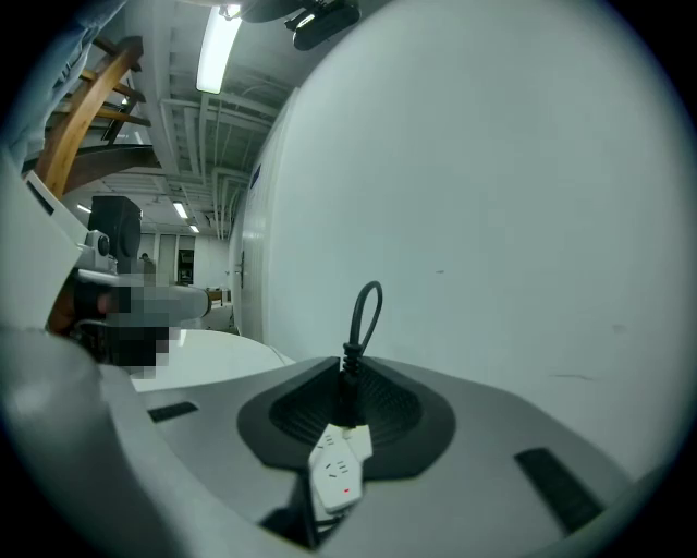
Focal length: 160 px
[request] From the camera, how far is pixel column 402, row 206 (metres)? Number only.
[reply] 0.188
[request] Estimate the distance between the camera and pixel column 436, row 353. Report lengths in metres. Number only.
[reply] 0.148
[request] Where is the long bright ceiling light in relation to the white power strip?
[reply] Above the power strip
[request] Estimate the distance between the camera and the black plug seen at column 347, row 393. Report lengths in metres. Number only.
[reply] 0.095
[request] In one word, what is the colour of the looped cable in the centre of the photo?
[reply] Black
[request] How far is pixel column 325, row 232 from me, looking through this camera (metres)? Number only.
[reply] 0.315
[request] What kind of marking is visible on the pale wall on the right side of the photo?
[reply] The wall bears a few small dark scuff marks.
